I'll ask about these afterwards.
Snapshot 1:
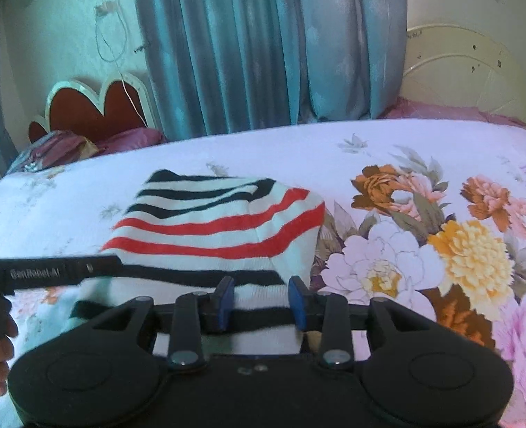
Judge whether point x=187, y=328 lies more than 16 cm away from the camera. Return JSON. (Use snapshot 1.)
{"answer": false}
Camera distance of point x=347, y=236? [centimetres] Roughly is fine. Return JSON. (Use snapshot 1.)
{"answer_cm": 26}
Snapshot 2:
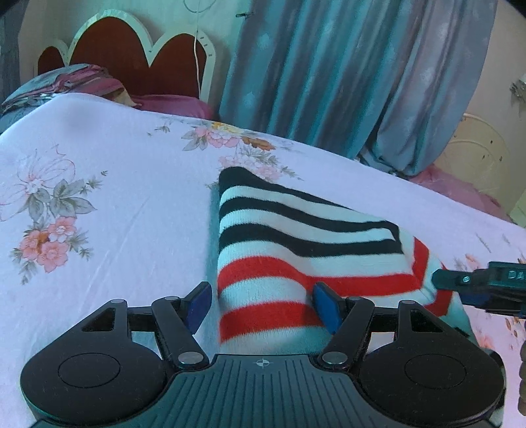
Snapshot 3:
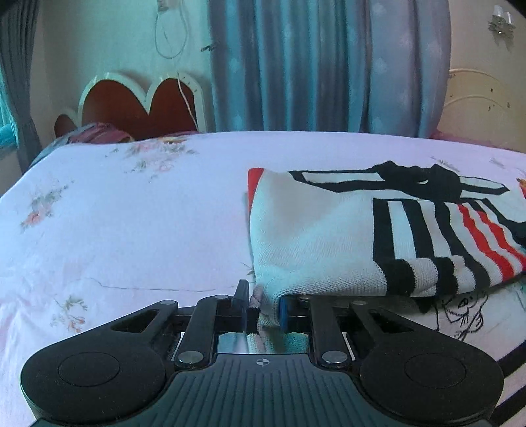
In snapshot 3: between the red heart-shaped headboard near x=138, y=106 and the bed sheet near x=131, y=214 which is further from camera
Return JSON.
{"answer": "red heart-shaped headboard"}
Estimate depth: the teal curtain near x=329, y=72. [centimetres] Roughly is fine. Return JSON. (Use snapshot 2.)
{"answer_cm": 112}
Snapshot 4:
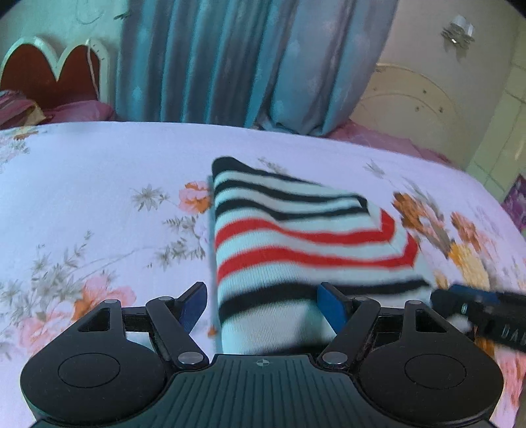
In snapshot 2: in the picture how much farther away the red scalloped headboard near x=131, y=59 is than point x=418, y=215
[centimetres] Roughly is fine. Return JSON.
{"answer_cm": 65}
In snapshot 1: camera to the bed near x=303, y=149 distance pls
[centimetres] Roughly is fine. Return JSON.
{"answer_cm": 41}
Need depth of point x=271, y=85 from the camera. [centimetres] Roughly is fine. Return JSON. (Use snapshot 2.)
{"answer_cm": 118}
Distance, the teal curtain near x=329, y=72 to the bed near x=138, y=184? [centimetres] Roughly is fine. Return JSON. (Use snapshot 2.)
{"answer_cm": 129}
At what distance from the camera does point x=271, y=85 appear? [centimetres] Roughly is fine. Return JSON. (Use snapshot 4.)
{"answer_cm": 121}
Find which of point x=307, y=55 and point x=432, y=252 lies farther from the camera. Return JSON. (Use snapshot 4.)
{"answer": "point x=307, y=55"}
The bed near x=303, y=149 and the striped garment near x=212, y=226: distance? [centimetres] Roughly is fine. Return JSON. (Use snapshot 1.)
{"answer_cm": 23}
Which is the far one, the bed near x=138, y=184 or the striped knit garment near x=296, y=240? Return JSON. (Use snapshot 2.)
{"answer": "bed"}
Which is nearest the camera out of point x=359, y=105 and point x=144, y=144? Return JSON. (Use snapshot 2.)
{"answer": "point x=144, y=144"}
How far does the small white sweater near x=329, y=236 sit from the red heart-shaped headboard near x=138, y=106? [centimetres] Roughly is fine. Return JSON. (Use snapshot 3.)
{"answer_cm": 168}
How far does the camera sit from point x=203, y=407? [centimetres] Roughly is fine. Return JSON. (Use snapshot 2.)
{"answer_cm": 4}
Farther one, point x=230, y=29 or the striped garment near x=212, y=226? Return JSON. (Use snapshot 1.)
{"answer": "point x=230, y=29"}
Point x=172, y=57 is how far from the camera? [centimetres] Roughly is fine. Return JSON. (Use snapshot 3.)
{"answer_cm": 120}
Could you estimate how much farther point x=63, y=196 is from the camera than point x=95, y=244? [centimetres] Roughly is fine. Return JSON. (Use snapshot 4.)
{"answer_cm": 3}
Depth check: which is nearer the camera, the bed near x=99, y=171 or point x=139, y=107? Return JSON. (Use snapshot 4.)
{"answer": "bed near x=99, y=171"}
